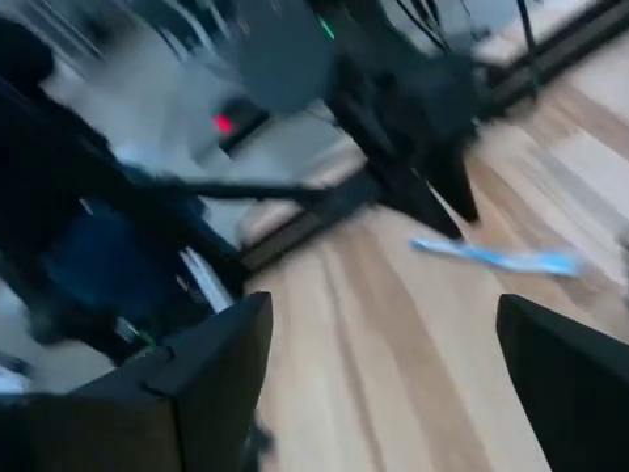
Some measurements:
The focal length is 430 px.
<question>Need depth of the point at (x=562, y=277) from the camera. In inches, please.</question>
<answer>Roughly 15.1 inches</answer>
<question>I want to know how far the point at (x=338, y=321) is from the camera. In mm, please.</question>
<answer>Roughly 520 millimetres</answer>
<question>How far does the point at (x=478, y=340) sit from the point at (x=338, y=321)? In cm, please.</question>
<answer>Roughly 17.6 centimetres</answer>
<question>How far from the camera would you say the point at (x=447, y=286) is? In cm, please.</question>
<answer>Roughly 45.7 centimetres</answer>
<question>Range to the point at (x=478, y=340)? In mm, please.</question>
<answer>Roughly 400 millimetres</answer>
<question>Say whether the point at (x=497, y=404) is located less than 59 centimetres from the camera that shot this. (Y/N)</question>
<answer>Y</answer>
